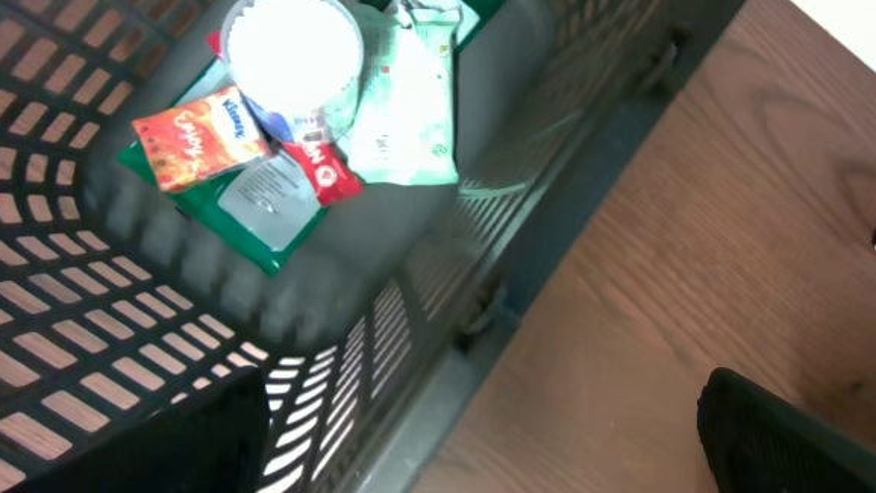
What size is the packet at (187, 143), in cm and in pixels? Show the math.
Physical span ~ 7.0 cm
Edges: (151, 158), (251, 118)
Apparent span = sqrt((251 - 151)**2 + (158 - 118)**2) = 108 px
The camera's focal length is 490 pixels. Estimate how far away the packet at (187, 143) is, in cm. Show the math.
Distance from the camera = focal length * physical span / apparent span = 490 * 7.0 / 108 = 31.8 cm
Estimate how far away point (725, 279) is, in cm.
46.6
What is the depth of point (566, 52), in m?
0.359
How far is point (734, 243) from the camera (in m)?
0.468
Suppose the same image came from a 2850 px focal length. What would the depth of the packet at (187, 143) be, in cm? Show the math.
Distance from the camera = focal length * physical span / apparent span = 2850 * 7.0 / 108 = 184.7 cm
